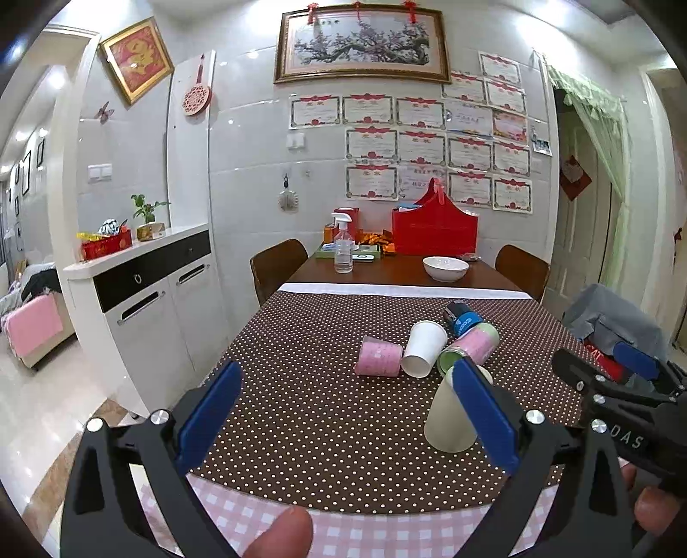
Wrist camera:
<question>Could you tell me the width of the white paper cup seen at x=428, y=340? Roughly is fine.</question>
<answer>6 centimeters</answer>
